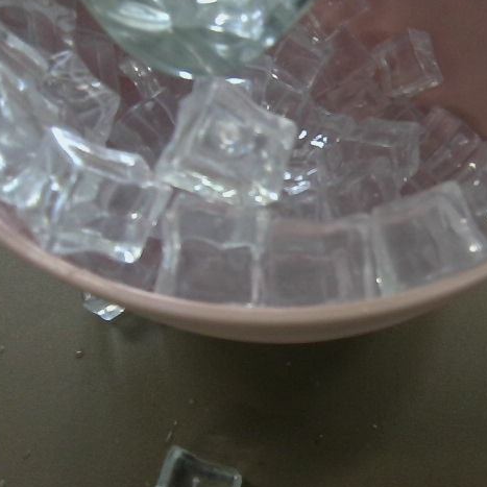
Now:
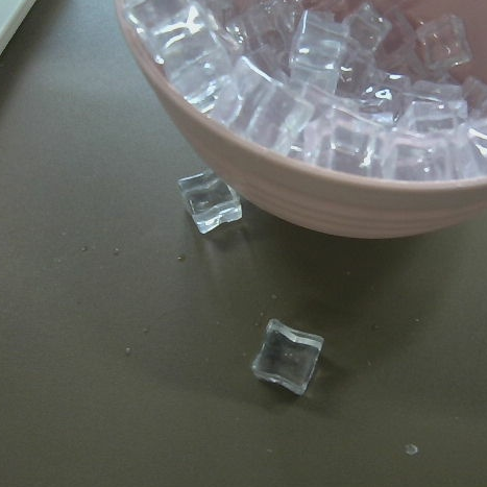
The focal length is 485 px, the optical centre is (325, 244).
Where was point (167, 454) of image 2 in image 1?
out of view
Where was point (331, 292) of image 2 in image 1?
[264, 392]
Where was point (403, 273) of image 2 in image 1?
[358, 361]
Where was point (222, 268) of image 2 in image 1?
[129, 366]
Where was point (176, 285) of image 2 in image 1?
[70, 391]
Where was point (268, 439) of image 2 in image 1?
out of view
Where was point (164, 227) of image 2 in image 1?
[61, 315]
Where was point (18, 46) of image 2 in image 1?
out of view
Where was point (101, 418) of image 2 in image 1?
out of view
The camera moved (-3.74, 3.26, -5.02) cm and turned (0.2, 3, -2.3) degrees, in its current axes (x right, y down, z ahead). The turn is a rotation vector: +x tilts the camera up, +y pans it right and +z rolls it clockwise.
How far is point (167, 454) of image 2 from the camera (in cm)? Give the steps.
In image 1: out of view, so can't triangulate
Depth ≈ 19.2 cm
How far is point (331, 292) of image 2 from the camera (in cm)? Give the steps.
In image 1: (264, 392)
Lens distortion: small
With the camera's turn undone = (264, 392) rotated by (-0.2, -3, 2.3) degrees = (232, 392)
Shift in y = 392 − 292 = 100 px
Pixels from centre = 392 − 244 = 148 px
Depth = (focal length × move down − pixels from centre × move ahead) / shift = (485 × 3.26 − 148 × (-5.02)) / 100 = (1581.1 − (-742.96)) / 100 = 2324.06 / 100 = 23.2 cm
